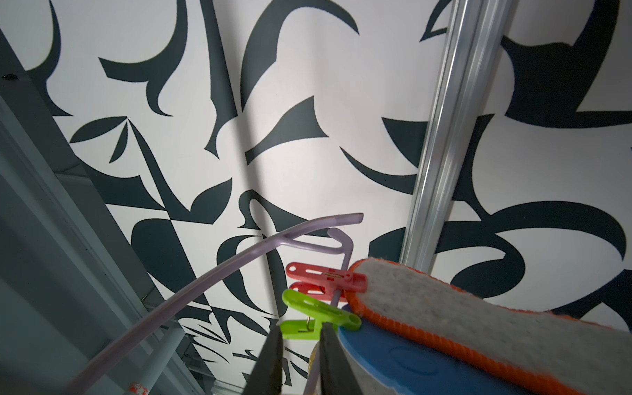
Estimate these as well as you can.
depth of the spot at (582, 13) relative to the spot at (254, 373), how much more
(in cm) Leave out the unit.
11.5
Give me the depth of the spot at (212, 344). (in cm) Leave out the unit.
62.6
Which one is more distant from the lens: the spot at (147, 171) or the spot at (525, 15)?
spot at (147, 171)
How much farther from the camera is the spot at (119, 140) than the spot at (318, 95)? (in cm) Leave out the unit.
8.3
